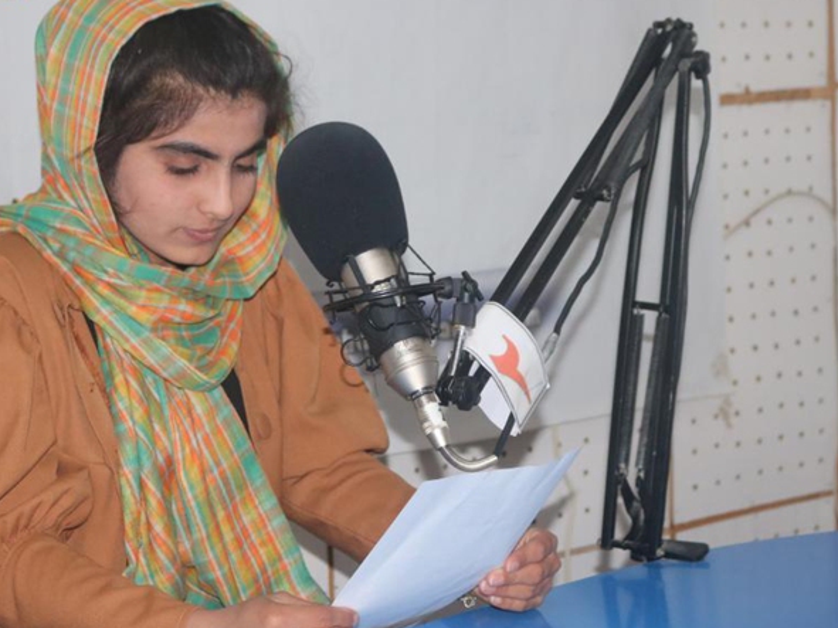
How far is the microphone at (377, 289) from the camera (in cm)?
115.9
